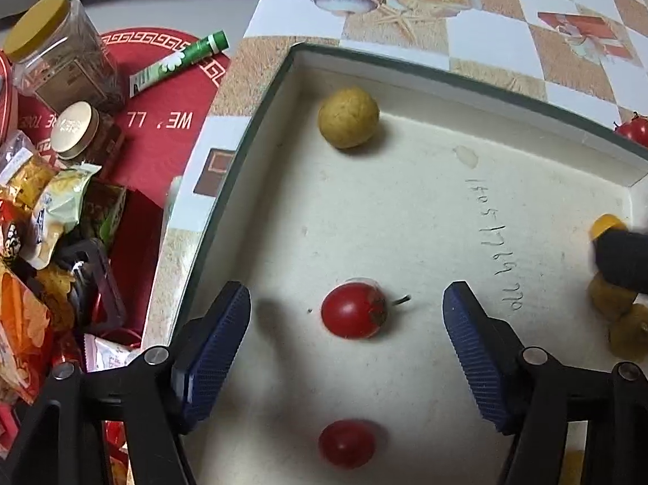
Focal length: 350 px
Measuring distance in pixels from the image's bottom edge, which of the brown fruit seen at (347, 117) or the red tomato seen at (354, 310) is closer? the red tomato
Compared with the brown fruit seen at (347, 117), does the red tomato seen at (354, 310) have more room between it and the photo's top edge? yes
